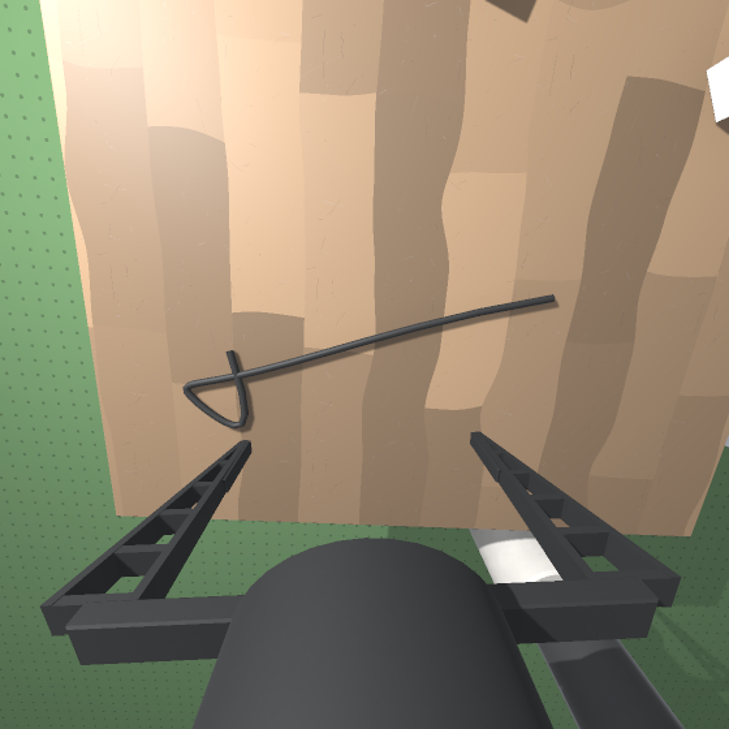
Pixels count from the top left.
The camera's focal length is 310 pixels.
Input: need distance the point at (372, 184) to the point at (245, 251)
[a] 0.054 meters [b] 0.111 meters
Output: [b]
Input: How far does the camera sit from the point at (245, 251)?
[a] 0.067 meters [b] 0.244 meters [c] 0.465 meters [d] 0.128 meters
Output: [b]
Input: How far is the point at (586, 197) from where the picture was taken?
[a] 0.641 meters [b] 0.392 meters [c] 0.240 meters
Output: [c]
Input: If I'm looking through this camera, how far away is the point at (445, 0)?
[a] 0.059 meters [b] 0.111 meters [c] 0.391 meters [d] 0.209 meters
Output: [d]
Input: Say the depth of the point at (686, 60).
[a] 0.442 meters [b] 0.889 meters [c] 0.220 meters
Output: [c]
